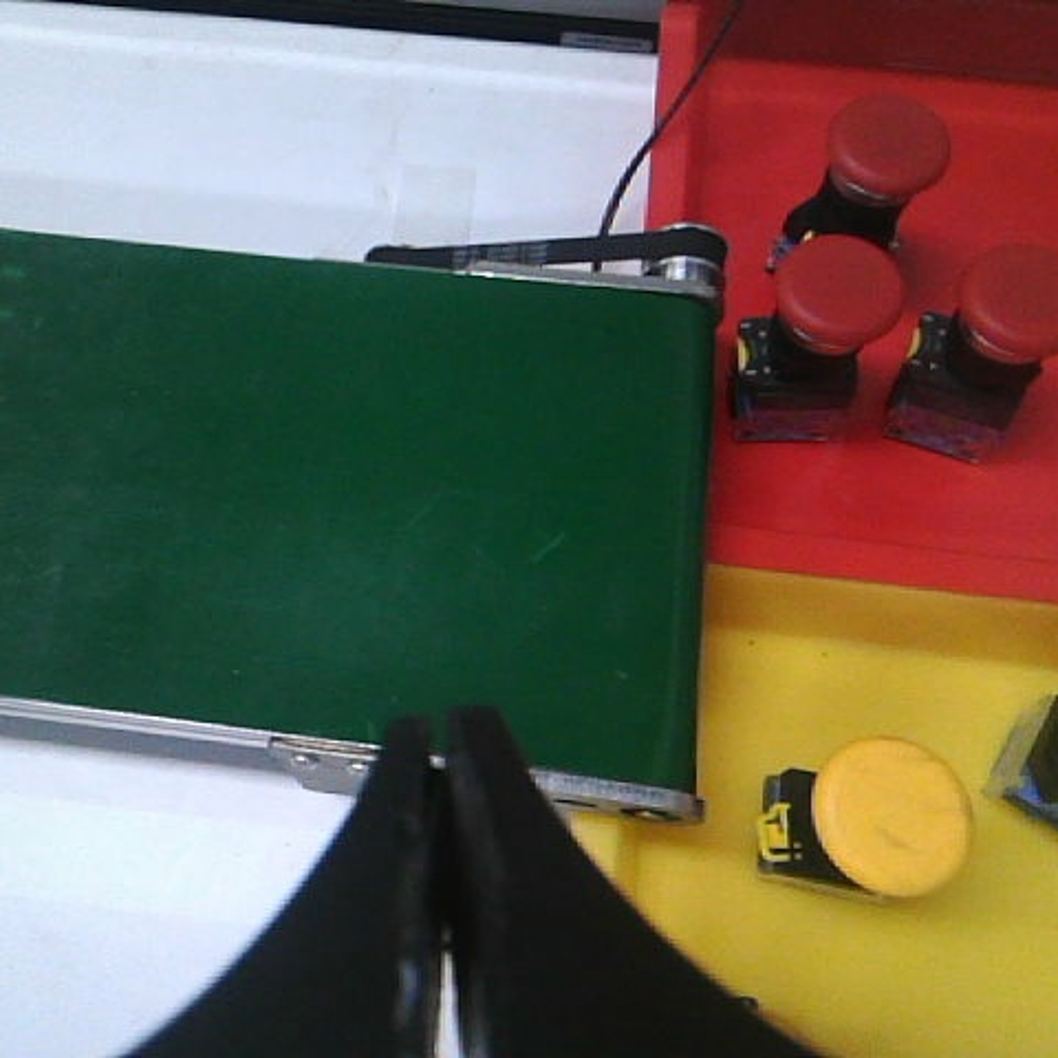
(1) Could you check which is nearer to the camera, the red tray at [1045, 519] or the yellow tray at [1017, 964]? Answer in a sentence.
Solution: The yellow tray is the nearer one.
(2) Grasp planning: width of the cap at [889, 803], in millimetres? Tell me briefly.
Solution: roughly 37 mm
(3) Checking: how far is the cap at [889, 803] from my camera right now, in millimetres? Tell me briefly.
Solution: Somewhere near 266 mm.
